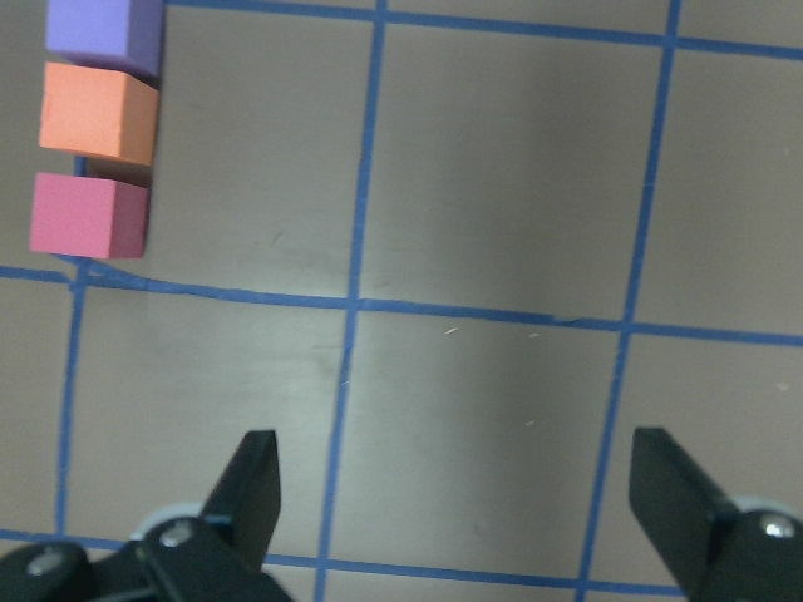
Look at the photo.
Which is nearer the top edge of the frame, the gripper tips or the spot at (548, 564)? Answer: The gripper tips
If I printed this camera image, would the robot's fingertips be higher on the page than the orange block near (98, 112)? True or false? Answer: False
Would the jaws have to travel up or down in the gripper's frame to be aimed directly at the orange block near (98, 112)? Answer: Up
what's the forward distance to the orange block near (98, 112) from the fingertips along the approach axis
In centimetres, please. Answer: Approximately 30 cm
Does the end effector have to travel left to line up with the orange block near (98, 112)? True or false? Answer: True
